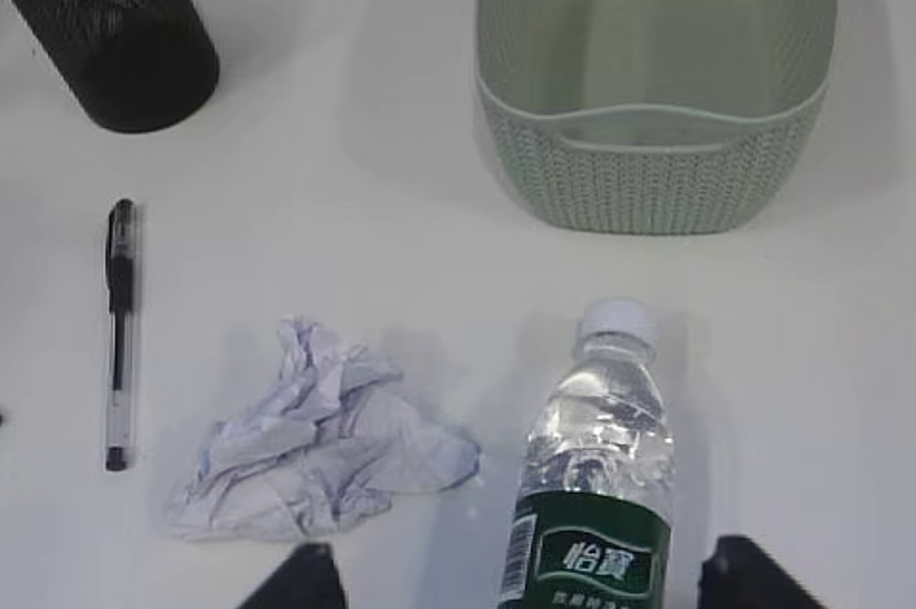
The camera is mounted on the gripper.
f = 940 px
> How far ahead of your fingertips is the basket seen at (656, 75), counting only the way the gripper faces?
Around 0.421 m forward.
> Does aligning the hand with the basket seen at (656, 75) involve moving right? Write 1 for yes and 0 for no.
1
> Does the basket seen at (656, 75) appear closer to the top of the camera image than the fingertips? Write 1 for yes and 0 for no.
1.
